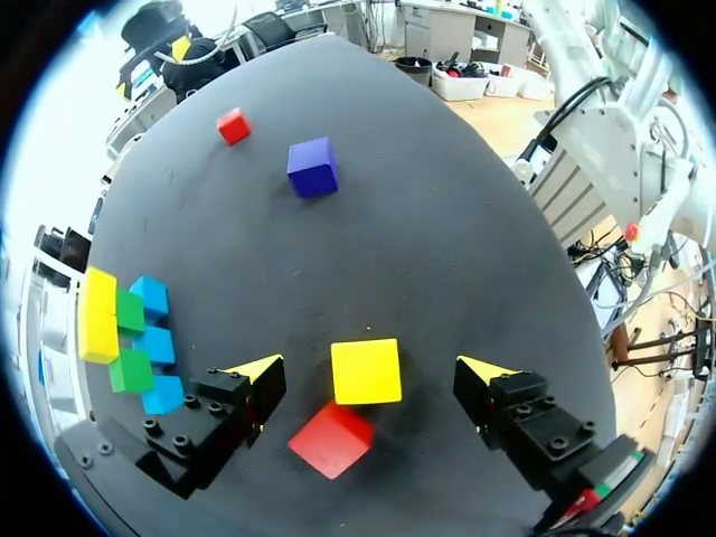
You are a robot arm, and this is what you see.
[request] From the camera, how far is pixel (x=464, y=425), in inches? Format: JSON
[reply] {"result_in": 4.4}
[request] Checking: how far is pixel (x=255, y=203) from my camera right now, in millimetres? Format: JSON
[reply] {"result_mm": 175}
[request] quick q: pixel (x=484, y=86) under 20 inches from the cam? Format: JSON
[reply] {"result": false}
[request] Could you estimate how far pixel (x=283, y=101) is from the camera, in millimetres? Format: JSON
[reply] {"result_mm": 231}
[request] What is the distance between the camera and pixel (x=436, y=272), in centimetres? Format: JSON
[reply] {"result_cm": 14.3}
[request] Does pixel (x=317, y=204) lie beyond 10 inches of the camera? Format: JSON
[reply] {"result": false}
